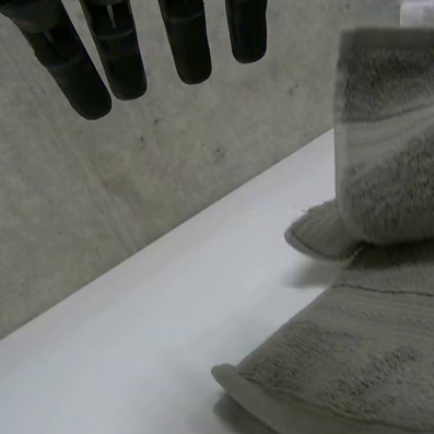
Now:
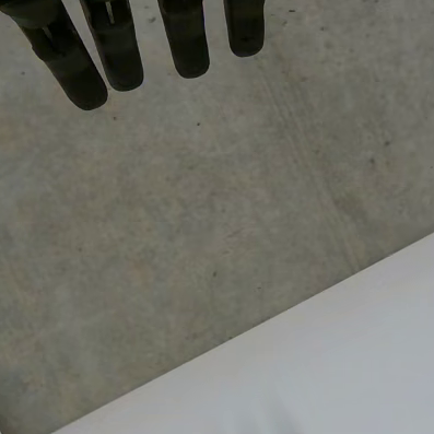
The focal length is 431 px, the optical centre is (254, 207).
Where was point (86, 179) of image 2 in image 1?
out of view
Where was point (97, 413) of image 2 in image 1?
out of view
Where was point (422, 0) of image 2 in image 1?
out of view
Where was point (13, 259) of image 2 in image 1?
out of view
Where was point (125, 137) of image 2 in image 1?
out of view
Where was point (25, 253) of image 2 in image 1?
out of view
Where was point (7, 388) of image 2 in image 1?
out of view
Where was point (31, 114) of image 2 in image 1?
out of view
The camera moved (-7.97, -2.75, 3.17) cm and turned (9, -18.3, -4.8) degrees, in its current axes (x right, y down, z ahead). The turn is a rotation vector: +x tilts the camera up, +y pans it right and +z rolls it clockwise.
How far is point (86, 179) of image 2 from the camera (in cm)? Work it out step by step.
Match in image 1: out of view, so can't triangulate
Depth ≈ 62.2 cm
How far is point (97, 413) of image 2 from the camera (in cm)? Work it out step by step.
Match in image 1: out of view, so can't triangulate
Depth ≈ 59.8 cm
